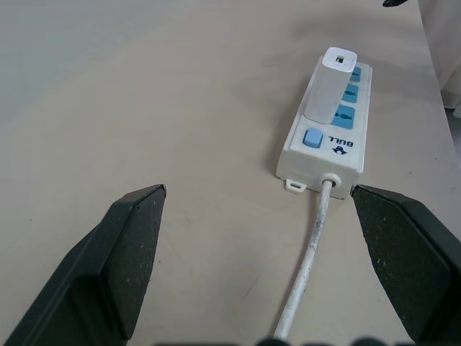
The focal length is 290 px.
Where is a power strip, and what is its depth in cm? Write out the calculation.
Position in the image: (320, 151)
Edges: (316, 190), (337, 72)
Size in pixels = sqrt((337 - 316)**2 + (190 - 72)**2) = 120 px
Real size ~ 8.5 cm
Depth = focal length * real size / size in pixels = 290 * 8.5 / 120 = 20.5 cm
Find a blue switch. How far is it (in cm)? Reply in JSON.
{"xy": [312, 137], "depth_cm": 20.6}
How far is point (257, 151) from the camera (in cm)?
24.6
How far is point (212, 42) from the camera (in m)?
0.376
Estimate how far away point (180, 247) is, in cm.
18.1
